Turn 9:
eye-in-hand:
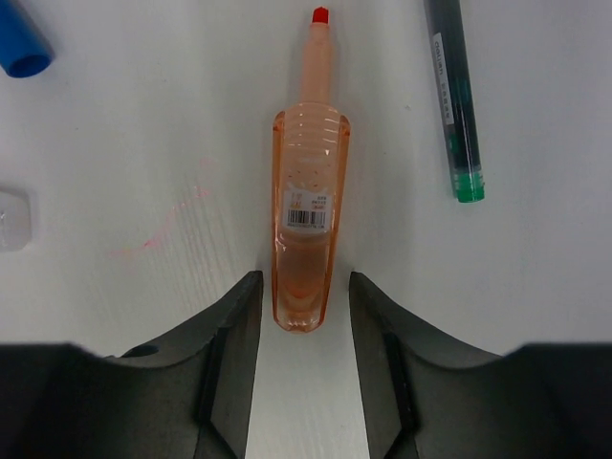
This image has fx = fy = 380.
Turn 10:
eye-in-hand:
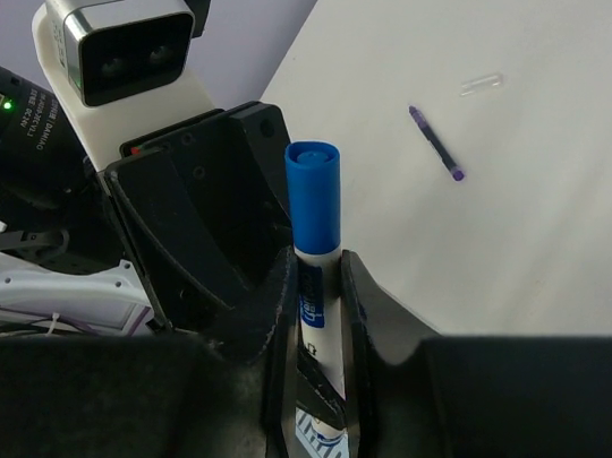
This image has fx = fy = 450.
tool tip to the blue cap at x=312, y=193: 3.7 centimetres
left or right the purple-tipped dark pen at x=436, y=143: right
